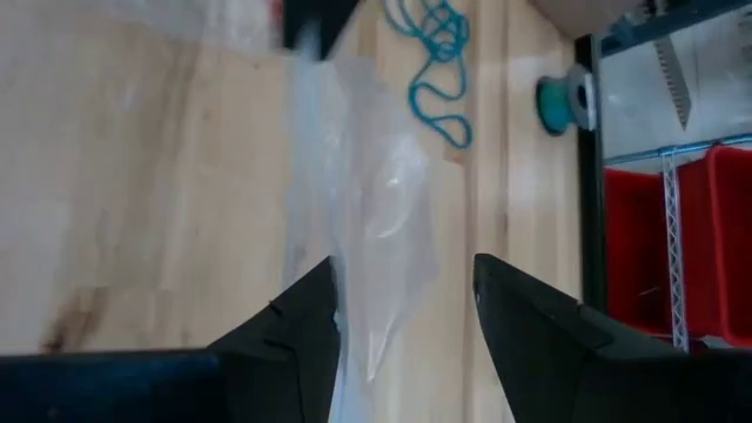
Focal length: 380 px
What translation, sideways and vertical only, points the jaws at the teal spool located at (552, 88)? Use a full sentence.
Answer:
The gripper is lined up with the teal spool located at (552, 88) once it moves 171 millimetres right and 35 millimetres up.
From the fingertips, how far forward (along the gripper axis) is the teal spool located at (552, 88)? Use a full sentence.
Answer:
The forward offset of the teal spool located at (552, 88) from the gripper's fingertips along the gripper's pointing direction is 312 millimetres.
